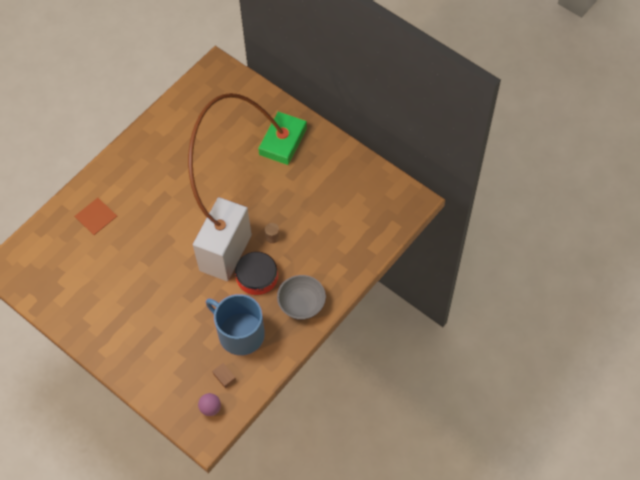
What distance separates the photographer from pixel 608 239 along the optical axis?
3164 mm

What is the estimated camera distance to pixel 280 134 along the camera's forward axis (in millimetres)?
2301

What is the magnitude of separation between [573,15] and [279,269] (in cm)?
182.6

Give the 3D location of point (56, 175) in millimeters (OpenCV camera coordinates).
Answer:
(-803, -197, 3295)

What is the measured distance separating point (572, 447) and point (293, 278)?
1129 mm

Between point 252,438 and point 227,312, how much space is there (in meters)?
0.874

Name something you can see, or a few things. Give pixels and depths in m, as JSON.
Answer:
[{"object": "can", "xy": [256, 273], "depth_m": 2.149}, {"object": "cylinder", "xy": [272, 233], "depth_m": 2.189}]

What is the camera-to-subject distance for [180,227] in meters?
2.240

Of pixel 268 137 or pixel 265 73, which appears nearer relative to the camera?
pixel 268 137

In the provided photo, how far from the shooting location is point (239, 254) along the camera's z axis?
2.191 metres

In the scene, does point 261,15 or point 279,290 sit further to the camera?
point 261,15

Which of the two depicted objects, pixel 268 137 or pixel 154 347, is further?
pixel 268 137

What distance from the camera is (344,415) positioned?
9.596 ft

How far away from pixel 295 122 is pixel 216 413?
2.172 feet

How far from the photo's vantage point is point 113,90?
11.288 feet

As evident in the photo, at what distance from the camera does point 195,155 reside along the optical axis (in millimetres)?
2322

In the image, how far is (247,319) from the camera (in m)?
2.136

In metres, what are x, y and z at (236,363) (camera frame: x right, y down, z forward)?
(-0.162, 0.240, 2.097)
